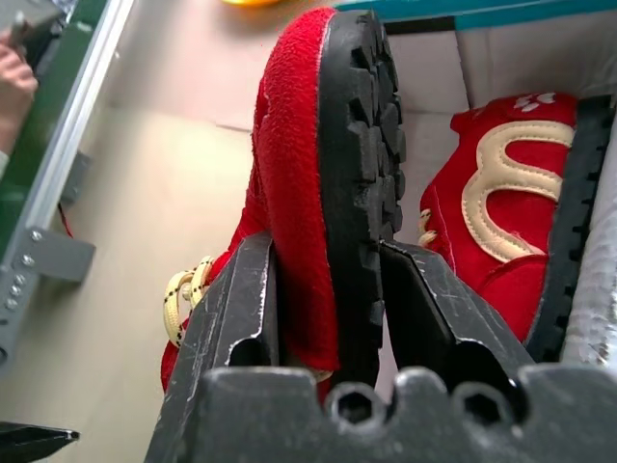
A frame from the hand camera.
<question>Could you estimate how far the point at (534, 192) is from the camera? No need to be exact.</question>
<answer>~163 mm.</answer>
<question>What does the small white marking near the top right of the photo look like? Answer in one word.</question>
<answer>Flower</answer>
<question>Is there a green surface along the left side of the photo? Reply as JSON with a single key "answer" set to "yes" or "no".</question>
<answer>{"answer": "yes"}</answer>
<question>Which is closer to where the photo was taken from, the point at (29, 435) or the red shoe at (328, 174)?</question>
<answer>The red shoe at (328, 174).</answer>
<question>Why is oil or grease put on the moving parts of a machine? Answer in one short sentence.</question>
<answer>It reduces friction and wear between the parts.</answer>
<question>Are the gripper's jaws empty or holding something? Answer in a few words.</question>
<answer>Holding something</answer>
